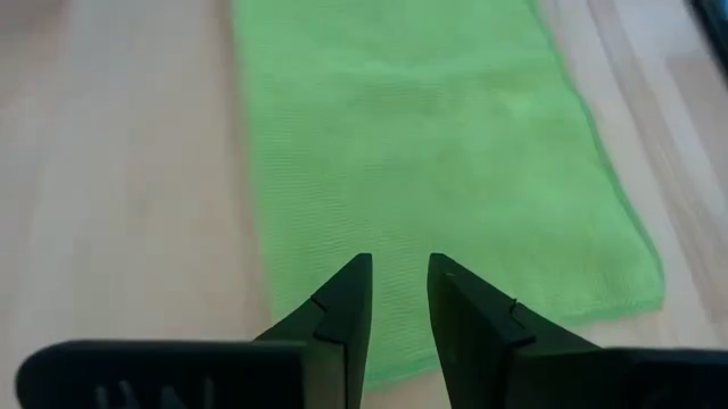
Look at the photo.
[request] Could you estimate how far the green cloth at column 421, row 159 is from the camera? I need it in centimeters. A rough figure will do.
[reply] 20 centimeters
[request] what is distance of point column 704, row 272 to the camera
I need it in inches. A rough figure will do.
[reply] 8 inches
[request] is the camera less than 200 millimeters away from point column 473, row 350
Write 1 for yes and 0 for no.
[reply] 1
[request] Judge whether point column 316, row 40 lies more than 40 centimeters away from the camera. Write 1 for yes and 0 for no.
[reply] 0
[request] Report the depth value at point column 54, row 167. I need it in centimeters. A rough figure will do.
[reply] 17 centimeters
